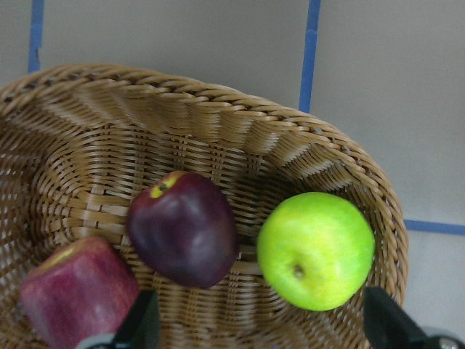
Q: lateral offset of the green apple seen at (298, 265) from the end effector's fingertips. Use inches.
Roughly 1.2 inches right for the green apple seen at (298, 265).
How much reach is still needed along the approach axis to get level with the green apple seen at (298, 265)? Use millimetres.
Still 69 millimetres.
